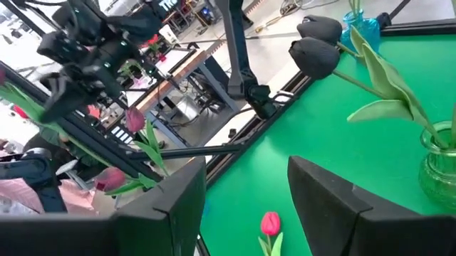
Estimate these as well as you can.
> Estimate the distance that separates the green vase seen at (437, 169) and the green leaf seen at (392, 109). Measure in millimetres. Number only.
138
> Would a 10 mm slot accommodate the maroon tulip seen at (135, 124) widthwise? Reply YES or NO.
NO.
